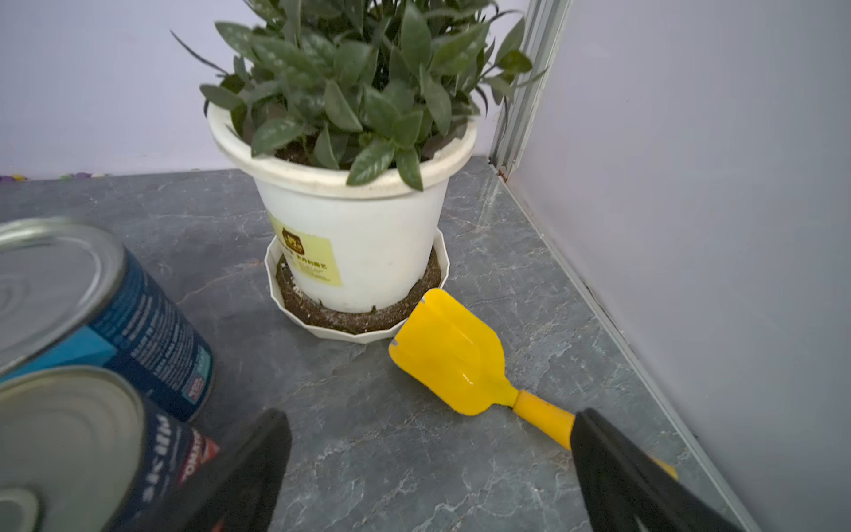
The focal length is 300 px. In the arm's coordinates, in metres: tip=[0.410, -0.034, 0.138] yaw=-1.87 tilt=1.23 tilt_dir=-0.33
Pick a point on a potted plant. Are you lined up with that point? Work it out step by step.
Potted plant: pixel (364, 257)
Going straight down, the gripper lands at: (406, 495)
Error right in the picture ≈ -0.041 m
Error up in the picture ≈ 0.111 m
Picture right, in the arm's axes = (cos(yaw), sin(yaw)) = (cos(-1.87), sin(-1.87)) = (-0.295, -0.956)
Picture up, in the arm's axes = (-sin(yaw), cos(yaw)) = (0.956, -0.295)
Move = error right · picture right + error up · picture up = -0.041 · (-0.295, -0.956) + 0.111 · (0.956, -0.295) = (0.118, 0.006) m
Target = tip + move = (0.410, -0.034) + (0.118, 0.006) = (0.528, -0.028) m
Length of the move = √(0.118² + 0.006²) = 0.118 m
Lined up (within 0.02 m)? 0.118 ≥ 0.02, so no
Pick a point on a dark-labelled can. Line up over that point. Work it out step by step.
Dark-labelled can: pixel (92, 442)
Going straight down, the gripper lands at: (406, 495)
Error right in the picture ≈ -0.112 m
Error up in the picture ≈ -0.003 m
Picture right, in the arm's axes = (cos(yaw), sin(yaw)) = (cos(-1.87), sin(-1.87)) = (-0.295, -0.956)
Picture up, in the arm's axes = (-sin(yaw), cos(yaw)) = (0.956, -0.295)
Move = error right · picture right + error up · picture up = -0.112 · (-0.295, -0.956) + (-0.003) · (0.956, -0.295) = (0.030, 0.108) m
Target = tip + move = (0.410, -0.034) + (0.030, 0.108) = (0.440, 0.074) m
Length of the move = √(0.030² + 0.108²) = 0.112 m
Lined up already (within 0.02 m)? 0.112 ≥ 0.02, so no
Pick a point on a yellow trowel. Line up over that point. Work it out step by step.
Yellow trowel: pixel (449, 355)
Going straight down, the gripper lands at: (406, 495)
Error right in the picture ≈ 0.027 m
Error up in the picture ≈ 0.082 m
Picture right, in the arm's axes = (cos(yaw), sin(yaw)) = (cos(-1.87), sin(-1.87)) = (-0.295, -0.956)
Picture up, in the arm's axes = (-sin(yaw), cos(yaw)) = (0.956, -0.295)
Move = error right · picture right + error up · picture up = 0.027 · (-0.295, -0.956) + 0.082 · (0.956, -0.295) = (0.070, -0.050) m
Target = tip + move = (0.410, -0.034) + (0.070, -0.050) = (0.480, -0.084) m
Length of the move = √(0.070² + (-0.050)²) = 0.086 m
Lined up already (within 0.02 m)? 0.086 ≥ 0.02, so no
